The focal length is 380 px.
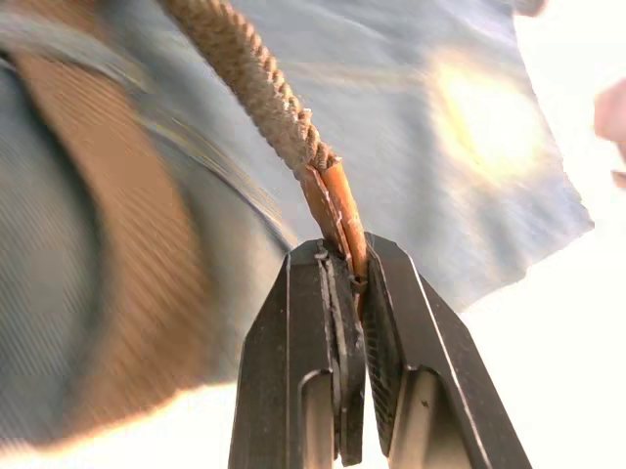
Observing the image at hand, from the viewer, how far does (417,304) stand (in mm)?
66

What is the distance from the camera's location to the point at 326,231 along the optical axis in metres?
0.081

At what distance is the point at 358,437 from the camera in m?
0.065

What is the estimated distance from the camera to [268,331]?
6.2cm

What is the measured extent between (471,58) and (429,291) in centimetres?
29.4

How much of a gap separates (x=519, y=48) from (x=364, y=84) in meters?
0.258

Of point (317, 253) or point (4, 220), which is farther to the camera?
point (4, 220)

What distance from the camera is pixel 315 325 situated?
2.45 inches

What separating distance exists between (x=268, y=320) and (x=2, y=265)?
81 millimetres

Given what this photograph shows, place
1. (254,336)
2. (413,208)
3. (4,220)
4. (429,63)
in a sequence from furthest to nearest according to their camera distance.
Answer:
(429,63)
(413,208)
(4,220)
(254,336)

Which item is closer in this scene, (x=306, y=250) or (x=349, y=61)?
(x=306, y=250)

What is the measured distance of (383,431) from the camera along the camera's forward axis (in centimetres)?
6.6

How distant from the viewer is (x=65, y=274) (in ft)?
0.340

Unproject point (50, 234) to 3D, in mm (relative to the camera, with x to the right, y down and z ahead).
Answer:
(-73, 1, 105)

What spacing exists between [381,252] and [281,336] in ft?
0.090

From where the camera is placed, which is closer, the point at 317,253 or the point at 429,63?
the point at 317,253

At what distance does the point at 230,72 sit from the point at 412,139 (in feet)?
0.533

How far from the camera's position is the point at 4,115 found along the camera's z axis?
10.8 centimetres

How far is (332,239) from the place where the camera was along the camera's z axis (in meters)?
0.080

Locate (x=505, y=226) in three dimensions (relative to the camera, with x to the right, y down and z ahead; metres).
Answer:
(0.128, -0.003, 0.253)

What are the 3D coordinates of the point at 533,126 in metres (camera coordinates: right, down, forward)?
(0.195, -0.093, 0.335)

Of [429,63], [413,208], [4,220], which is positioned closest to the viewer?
[4,220]
